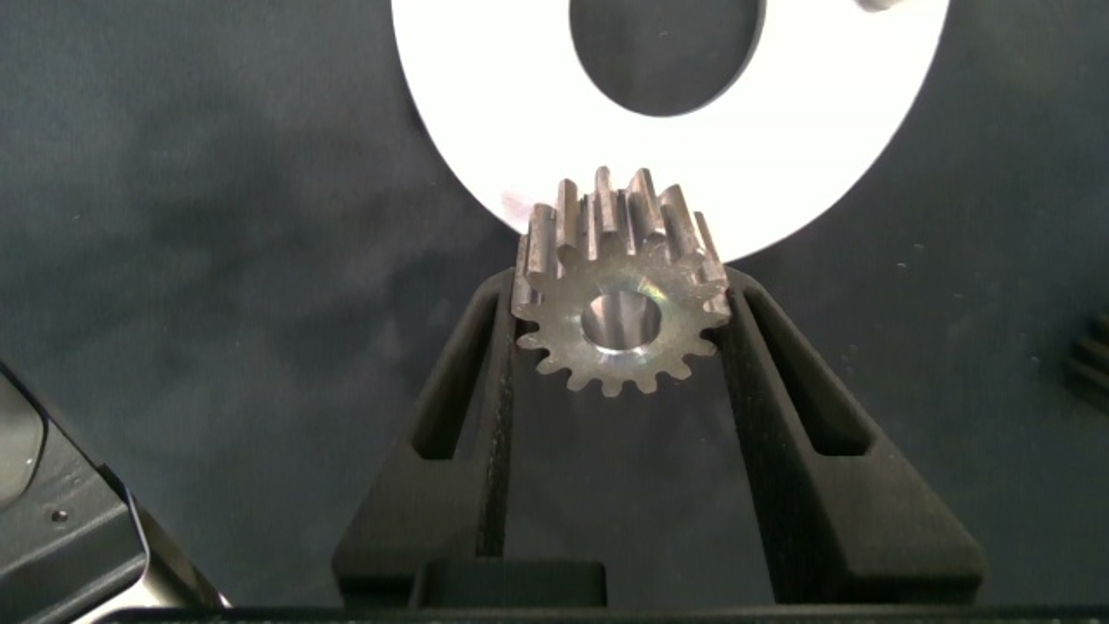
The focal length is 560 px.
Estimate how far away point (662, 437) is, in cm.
19.6
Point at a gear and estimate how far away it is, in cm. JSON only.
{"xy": [621, 279], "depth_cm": 10.2}
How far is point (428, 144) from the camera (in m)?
0.16
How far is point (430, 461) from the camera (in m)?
0.07
